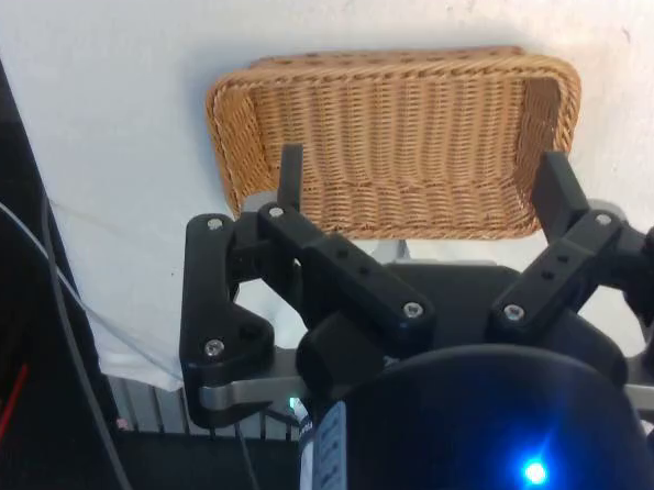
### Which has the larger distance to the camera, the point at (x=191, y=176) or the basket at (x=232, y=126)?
the point at (x=191, y=176)

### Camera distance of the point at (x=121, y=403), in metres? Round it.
1.01 m

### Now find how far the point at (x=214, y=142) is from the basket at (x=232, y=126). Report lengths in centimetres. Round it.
2 cm

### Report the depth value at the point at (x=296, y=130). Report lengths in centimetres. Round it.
61 cm

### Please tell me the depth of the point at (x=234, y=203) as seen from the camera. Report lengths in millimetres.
618 mm

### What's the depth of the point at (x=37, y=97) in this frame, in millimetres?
622 mm

